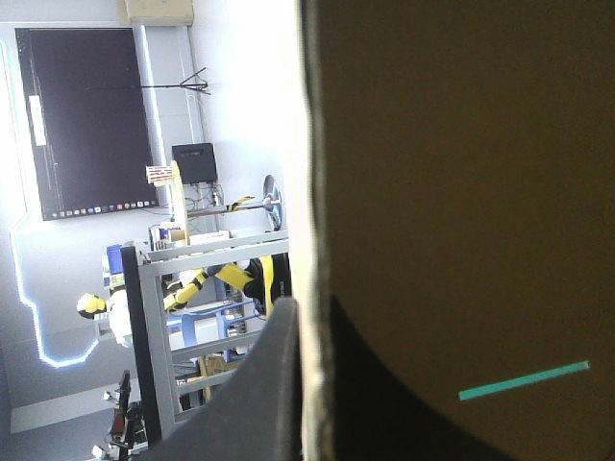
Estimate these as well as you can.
Q1. What's the distance between the spot at pixel (414, 424) and the spot at pixel (183, 75), in feet?
A1. 22

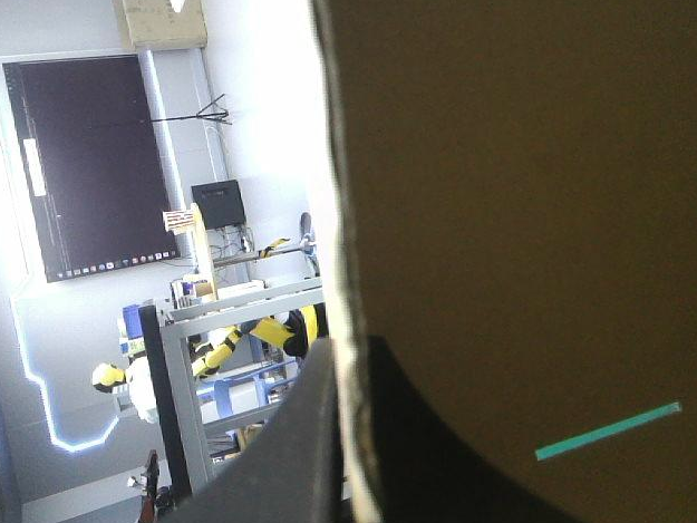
Q2. What's the distance between the spot at pixel (253, 359) and the spot at pixel (95, 129), in feet?
A2. 10

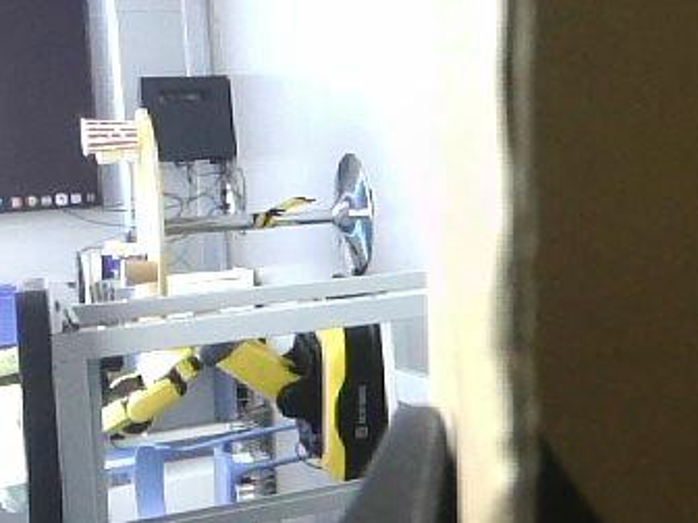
Q3. What's the distance between the spot at pixel (28, 231) and the spot at pixel (306, 243), in feet?
A3. 5

